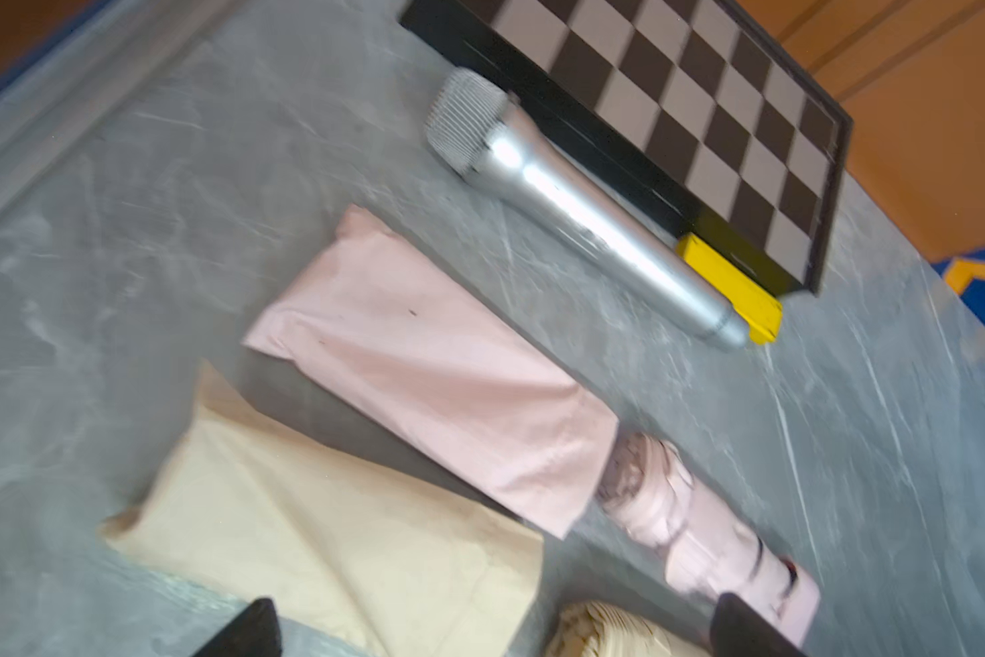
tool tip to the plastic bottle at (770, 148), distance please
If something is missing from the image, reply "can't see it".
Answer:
can't see it
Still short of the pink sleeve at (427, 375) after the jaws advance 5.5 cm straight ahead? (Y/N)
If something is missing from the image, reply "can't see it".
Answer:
Y.
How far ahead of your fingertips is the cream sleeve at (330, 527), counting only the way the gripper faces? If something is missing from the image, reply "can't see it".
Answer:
7.3 cm.
